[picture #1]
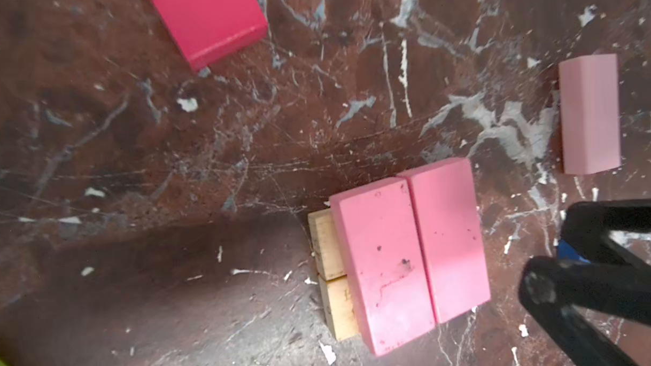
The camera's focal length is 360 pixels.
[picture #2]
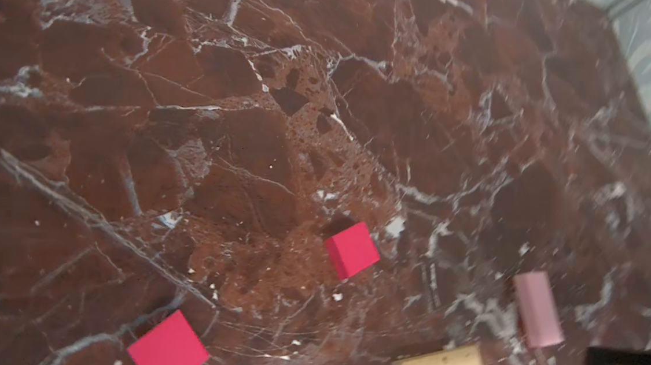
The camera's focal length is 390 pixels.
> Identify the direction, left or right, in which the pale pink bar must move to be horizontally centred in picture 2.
Left
